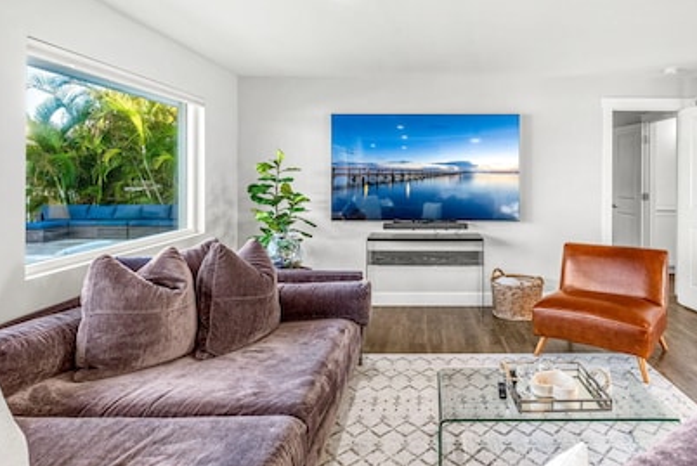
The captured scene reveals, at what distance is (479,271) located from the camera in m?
4.61

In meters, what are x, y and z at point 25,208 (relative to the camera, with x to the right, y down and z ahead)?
(-1.50, -0.14, 2.59)

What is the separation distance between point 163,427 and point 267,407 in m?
0.33

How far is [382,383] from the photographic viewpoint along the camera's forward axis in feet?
9.88

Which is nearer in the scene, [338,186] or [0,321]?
[0,321]

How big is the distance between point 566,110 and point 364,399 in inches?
128

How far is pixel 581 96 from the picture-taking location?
169 inches

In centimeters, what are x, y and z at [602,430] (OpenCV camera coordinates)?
(128, 99, 238)

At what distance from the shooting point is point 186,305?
2.39 m

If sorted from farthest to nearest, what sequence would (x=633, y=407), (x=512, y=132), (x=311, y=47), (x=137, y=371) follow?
(x=512, y=132) → (x=311, y=47) → (x=137, y=371) → (x=633, y=407)

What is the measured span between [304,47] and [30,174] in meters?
1.90

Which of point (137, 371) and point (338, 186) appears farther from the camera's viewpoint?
point (338, 186)

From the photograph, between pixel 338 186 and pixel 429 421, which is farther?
pixel 338 186

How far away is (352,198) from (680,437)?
161 inches

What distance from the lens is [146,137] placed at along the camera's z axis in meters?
3.73

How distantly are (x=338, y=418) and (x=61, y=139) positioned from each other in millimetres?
2148

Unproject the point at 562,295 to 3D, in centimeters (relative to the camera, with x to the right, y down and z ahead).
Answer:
(153, 44, 334)

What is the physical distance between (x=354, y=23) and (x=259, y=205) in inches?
92.5

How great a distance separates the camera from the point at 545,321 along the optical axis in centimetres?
314

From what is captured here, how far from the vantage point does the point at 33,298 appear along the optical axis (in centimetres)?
261

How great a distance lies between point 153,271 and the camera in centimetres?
243

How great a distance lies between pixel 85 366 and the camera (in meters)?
2.24

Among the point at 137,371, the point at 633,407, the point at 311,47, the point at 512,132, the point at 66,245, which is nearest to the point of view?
the point at 633,407
